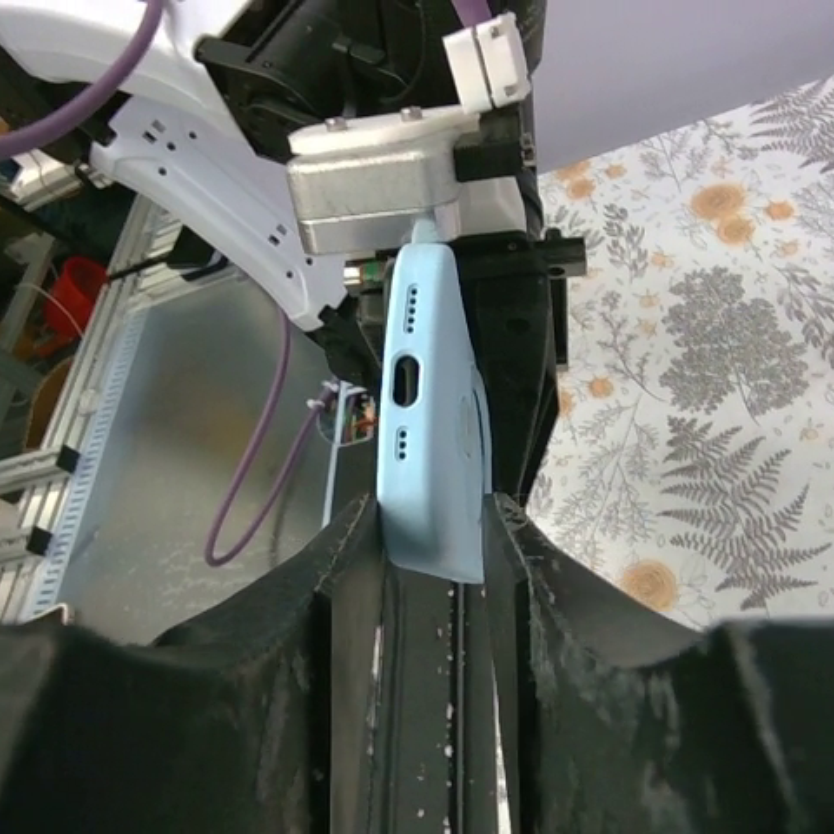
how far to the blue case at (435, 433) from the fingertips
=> 0.7 inches
